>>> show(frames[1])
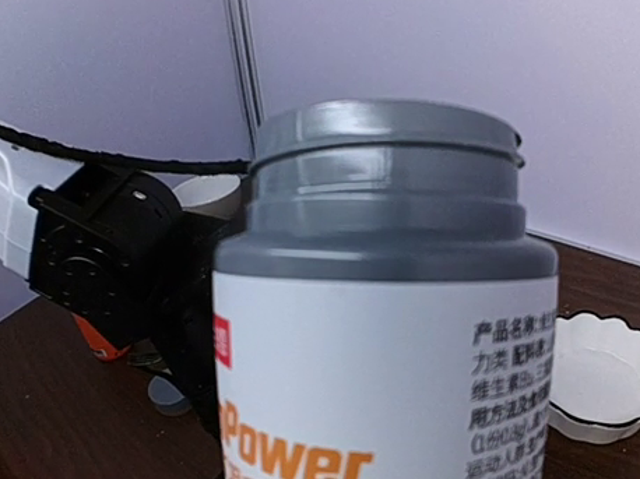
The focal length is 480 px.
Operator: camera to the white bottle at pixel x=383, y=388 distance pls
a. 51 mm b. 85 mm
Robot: a
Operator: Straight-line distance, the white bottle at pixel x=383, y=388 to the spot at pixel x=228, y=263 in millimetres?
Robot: 26 mm
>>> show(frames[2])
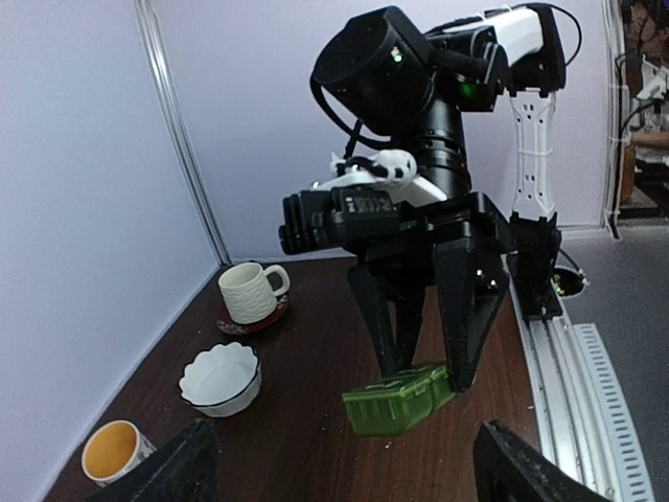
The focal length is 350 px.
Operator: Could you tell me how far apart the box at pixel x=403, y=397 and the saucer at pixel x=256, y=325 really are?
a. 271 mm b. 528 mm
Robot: b
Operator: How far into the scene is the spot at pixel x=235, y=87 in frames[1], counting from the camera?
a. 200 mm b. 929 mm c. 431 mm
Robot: b
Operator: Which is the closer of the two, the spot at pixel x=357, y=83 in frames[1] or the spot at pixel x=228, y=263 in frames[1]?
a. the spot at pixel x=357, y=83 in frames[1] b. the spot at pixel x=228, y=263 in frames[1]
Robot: b
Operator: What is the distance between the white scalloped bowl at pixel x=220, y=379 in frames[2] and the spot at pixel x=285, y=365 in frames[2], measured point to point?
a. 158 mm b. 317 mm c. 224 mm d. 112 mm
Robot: d
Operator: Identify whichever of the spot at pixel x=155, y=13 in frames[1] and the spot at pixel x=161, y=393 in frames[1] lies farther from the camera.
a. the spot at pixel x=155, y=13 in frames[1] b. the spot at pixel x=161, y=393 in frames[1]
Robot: a
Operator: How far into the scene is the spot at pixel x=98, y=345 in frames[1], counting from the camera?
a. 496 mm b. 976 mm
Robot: a
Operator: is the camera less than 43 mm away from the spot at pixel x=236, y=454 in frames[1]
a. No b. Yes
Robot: a
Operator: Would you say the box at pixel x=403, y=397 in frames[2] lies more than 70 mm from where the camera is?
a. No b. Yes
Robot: b
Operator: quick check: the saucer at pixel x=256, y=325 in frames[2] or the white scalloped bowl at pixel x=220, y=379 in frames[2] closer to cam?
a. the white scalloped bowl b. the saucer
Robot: a
